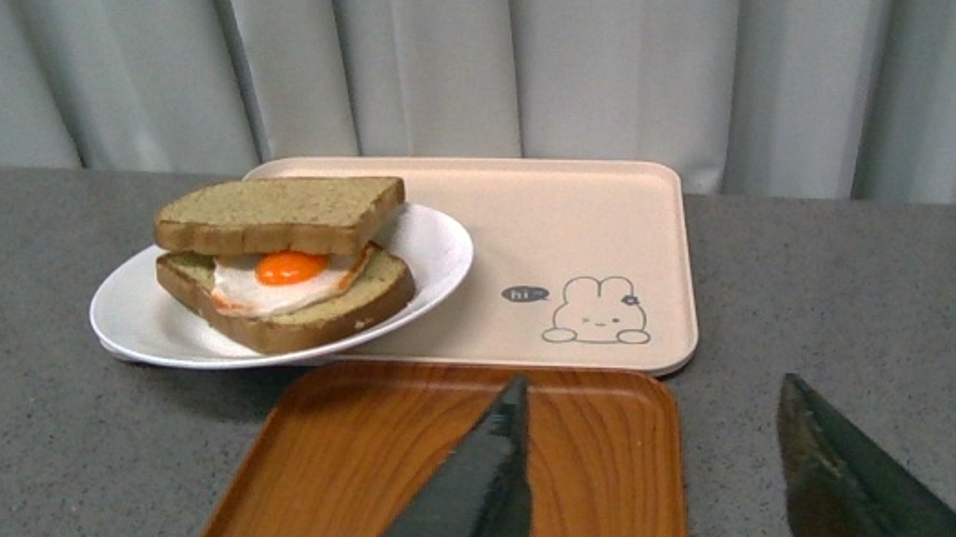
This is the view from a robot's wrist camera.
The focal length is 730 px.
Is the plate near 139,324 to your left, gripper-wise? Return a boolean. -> true
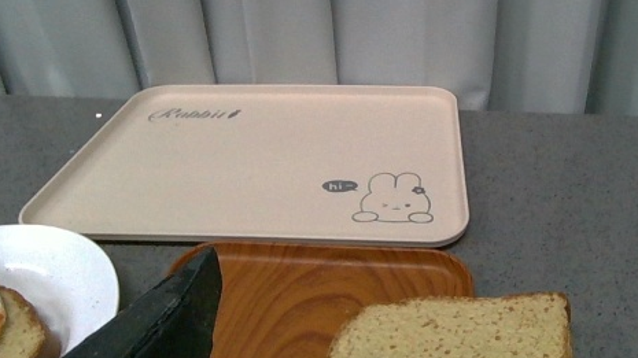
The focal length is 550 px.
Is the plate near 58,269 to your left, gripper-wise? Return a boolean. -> true
